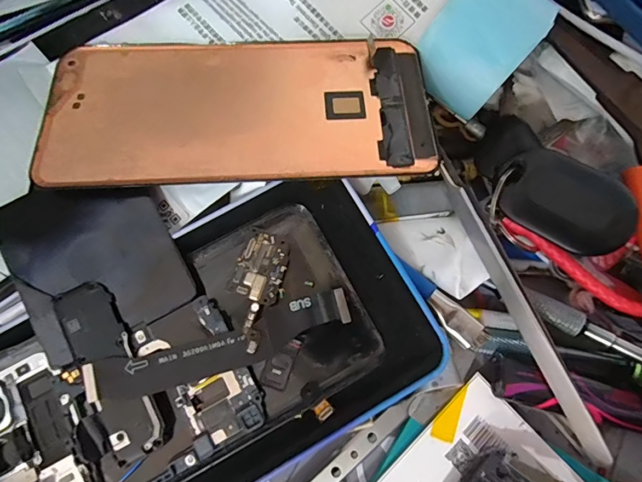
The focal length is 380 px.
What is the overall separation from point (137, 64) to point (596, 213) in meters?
0.21

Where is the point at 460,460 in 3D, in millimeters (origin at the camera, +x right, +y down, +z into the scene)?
(59, 93, 162)

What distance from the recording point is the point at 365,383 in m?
0.14

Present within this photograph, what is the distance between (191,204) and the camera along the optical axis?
0.16 m

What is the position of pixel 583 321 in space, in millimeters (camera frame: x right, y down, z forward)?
(116, 36, 170)

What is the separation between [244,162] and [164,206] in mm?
40

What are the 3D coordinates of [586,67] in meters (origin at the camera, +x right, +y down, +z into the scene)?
(0.131, -0.086, 0.190)

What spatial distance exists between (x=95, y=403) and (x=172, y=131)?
0.355ft

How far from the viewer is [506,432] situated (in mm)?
167

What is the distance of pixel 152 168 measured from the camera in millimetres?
152

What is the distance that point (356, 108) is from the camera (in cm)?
16.7

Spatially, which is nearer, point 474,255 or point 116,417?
point 116,417

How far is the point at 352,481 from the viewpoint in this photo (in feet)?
0.54

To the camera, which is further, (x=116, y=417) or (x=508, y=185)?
(x=508, y=185)

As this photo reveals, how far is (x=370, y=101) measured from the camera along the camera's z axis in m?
0.17

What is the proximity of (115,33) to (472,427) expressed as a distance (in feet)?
0.79

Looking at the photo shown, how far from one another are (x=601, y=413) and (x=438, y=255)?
3.67 inches

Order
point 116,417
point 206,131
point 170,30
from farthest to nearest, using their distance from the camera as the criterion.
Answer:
point 170,30 > point 206,131 > point 116,417

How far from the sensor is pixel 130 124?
0.16 metres

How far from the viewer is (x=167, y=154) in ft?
0.51

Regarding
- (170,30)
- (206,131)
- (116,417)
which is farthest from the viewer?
(170,30)

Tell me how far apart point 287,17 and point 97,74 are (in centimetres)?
9.3
